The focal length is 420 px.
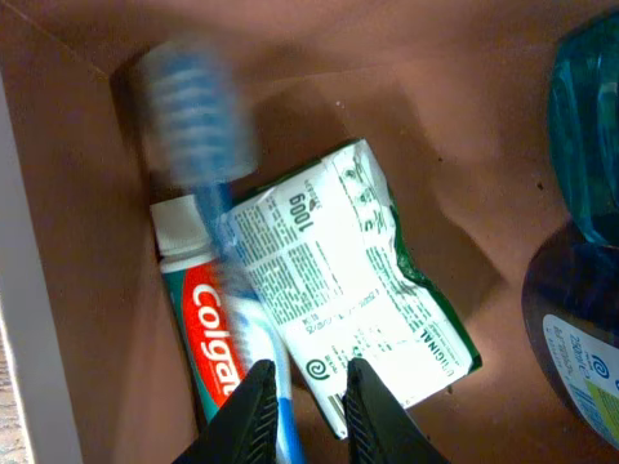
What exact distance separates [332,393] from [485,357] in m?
0.07

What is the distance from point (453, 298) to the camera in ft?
0.54

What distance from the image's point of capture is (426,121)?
0.16m

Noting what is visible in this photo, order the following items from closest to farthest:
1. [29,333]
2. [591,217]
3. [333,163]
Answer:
1. [29,333]
2. [333,163]
3. [591,217]

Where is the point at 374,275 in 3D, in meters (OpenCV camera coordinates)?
(0.020, 0.013, 0.128)

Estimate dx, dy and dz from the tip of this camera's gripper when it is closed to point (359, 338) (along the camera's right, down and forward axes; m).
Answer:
(0.015, -0.001, 0.034)

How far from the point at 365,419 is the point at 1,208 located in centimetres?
6.6

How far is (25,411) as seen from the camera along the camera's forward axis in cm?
6.8

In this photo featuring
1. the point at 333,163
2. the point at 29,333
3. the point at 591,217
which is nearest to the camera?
the point at 29,333

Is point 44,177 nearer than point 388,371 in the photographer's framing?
Yes

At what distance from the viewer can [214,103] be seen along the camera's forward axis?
12.5cm

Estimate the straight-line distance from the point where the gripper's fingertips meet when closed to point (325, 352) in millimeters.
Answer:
36

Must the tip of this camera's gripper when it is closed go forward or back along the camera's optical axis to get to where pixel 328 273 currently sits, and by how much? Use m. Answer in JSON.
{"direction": "forward", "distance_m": 0.032}

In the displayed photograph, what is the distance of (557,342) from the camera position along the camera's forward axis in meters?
0.14

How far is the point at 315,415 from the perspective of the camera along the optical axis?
16.4cm

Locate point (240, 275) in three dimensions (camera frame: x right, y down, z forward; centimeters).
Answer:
(-2.1, 1.3, 13.1)

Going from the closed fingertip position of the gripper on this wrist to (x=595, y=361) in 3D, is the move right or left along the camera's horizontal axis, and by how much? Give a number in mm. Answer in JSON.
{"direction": "right", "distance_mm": 85}

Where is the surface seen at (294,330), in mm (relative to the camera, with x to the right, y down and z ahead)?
(-5, 31, 131)

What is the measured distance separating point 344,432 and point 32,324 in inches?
4.00

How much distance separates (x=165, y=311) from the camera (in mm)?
134

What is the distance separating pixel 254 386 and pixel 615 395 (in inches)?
4.23

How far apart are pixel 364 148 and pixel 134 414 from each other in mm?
93

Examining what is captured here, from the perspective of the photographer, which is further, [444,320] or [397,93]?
[397,93]

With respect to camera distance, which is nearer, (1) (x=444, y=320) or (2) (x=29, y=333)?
(2) (x=29, y=333)

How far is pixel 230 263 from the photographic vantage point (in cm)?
13.2

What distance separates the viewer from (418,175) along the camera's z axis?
16.1 centimetres
